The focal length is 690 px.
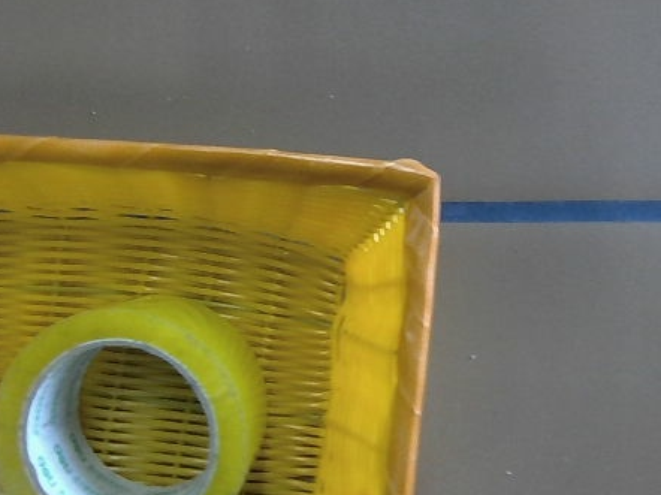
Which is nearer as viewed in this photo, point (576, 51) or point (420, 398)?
point (420, 398)

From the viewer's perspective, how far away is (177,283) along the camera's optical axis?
336 millimetres

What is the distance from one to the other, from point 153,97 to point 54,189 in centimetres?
6.8

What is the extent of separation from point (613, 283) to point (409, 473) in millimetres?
138

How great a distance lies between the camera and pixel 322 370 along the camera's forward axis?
0.333 meters

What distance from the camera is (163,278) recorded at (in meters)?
0.336

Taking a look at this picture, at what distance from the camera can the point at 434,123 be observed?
33.3 cm

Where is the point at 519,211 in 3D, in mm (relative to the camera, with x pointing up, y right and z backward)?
(17, 91, -330)

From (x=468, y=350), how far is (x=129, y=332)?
0.514 feet

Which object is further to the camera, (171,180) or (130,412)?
(130,412)

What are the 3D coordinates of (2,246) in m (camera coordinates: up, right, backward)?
(0.001, -0.159, -0.341)

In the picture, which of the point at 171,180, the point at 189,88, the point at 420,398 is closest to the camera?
the point at 420,398

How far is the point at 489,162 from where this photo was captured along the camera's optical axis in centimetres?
33.1

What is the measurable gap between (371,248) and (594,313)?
11.5 cm

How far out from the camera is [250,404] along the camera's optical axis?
300 millimetres

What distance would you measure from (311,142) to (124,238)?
10.1 centimetres

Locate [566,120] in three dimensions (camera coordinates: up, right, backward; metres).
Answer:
(0.061, 0.113, -0.328)

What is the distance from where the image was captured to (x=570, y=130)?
0.328 metres

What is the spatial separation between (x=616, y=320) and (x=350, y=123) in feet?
0.522

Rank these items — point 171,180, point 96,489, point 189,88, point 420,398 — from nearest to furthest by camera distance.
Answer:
point 420,398
point 171,180
point 96,489
point 189,88

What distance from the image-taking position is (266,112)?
34.0cm

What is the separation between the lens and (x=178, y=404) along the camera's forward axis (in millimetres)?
336

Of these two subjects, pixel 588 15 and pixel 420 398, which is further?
pixel 588 15
